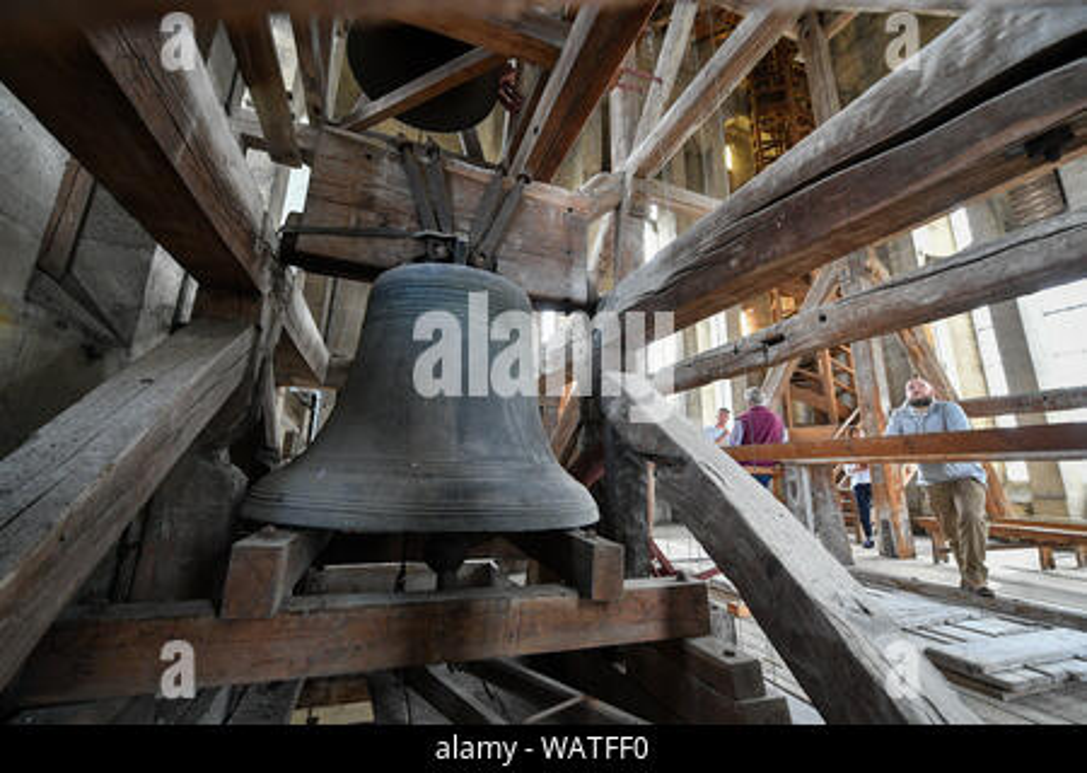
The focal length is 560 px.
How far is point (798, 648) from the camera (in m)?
2.090
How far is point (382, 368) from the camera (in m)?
2.892
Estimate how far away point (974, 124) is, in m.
1.886
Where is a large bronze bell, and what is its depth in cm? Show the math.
Position in the image: (426, 433)
Edges: (291, 525), (530, 312)
Apparent size = sqrt((530 - 291)^2 + (525 - 312)^2) = 320 px
Actual size: about 150.0 cm
Distance from the camera = focal length * actual size / apparent size = 560 * 150.0 / 320 = 262.5 cm
